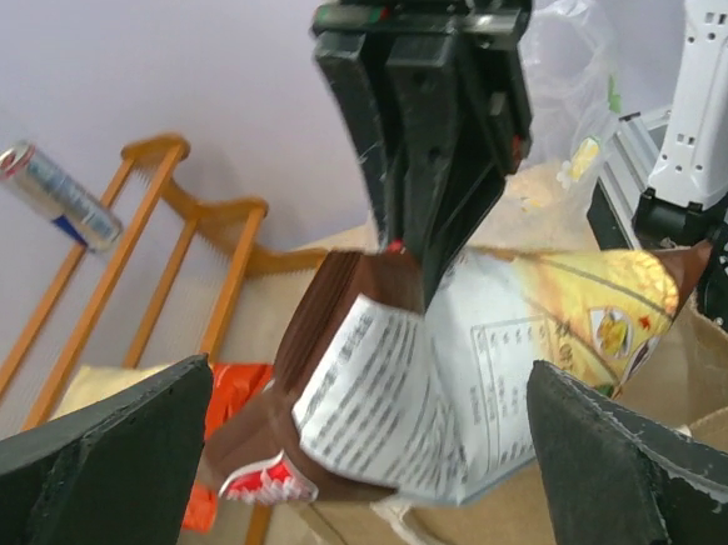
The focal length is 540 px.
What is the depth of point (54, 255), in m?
0.72
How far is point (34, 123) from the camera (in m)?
0.75
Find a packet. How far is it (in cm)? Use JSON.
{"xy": [384, 416], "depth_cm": 20.6}
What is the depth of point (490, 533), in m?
0.39
